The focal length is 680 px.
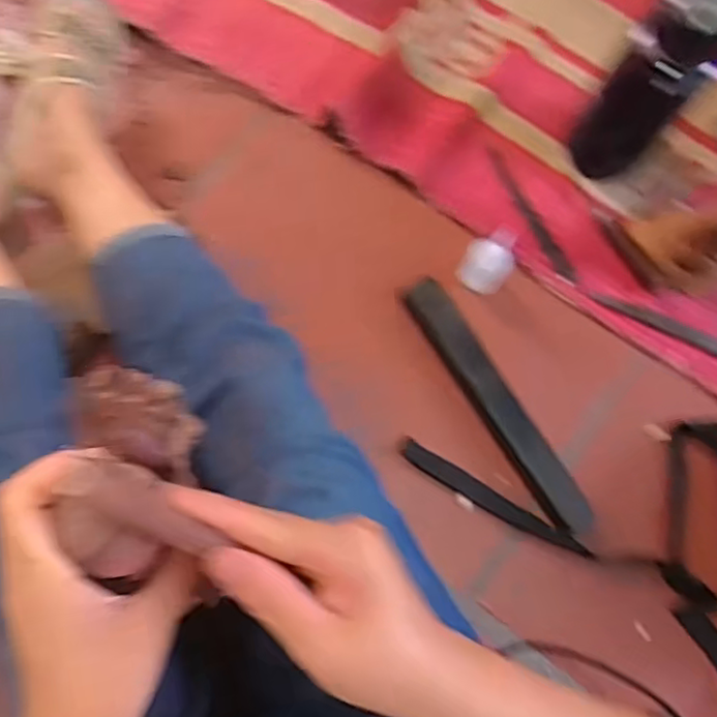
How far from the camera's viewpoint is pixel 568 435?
77.4cm

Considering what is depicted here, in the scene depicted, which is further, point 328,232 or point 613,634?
point 328,232

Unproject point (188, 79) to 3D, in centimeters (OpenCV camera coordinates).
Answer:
(-20.9, -33.8, 82.4)

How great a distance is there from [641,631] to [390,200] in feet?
1.677

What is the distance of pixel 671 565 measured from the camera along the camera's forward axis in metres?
0.701

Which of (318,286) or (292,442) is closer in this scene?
(292,442)

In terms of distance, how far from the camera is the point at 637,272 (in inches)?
31.35

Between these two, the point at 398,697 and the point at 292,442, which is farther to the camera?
the point at 292,442

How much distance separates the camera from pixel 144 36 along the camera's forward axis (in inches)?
32.17

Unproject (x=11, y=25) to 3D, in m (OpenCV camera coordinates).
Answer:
(-0.428, -0.410, 0.811)

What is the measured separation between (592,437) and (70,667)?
24.76 inches

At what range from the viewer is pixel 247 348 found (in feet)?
1.639

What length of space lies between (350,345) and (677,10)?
42.6cm

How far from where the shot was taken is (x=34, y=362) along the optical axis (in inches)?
23.23

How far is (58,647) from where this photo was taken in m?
0.261

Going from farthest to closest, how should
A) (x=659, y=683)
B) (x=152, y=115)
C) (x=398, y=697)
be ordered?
1. (x=152, y=115)
2. (x=659, y=683)
3. (x=398, y=697)

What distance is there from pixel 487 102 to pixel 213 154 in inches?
12.96

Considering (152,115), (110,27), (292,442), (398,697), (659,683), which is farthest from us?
(152,115)

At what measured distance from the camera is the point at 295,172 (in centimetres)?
81.4

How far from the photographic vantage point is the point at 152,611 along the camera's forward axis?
280 mm

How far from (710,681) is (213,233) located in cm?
69.7

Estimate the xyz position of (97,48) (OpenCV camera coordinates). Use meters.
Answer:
(-0.281, -0.332, 0.715)

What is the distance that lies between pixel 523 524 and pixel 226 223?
47.8 centimetres
